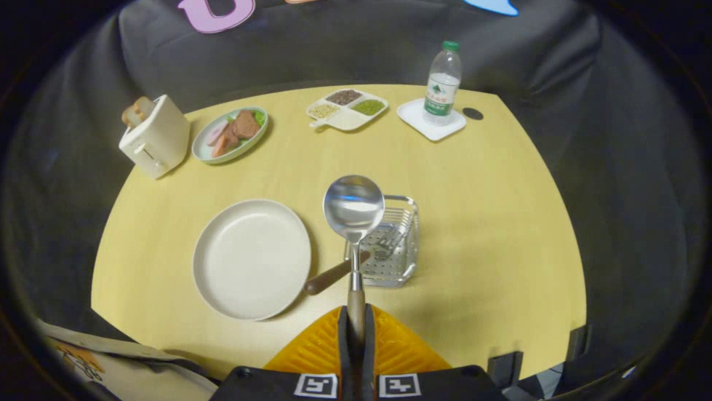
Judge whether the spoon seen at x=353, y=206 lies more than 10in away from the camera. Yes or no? No
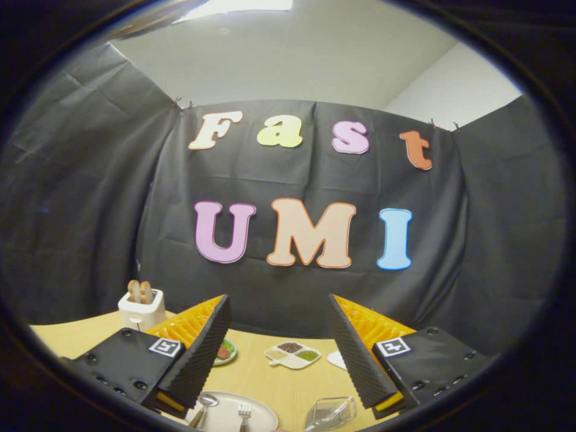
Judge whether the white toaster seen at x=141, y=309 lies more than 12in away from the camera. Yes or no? Yes
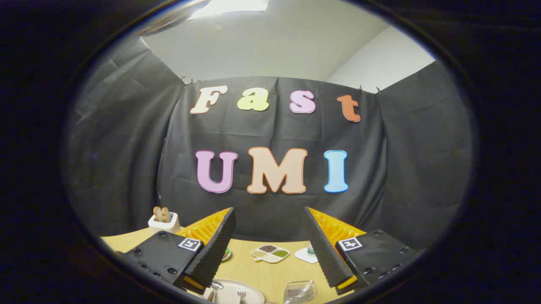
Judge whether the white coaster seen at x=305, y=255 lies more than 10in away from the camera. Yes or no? Yes
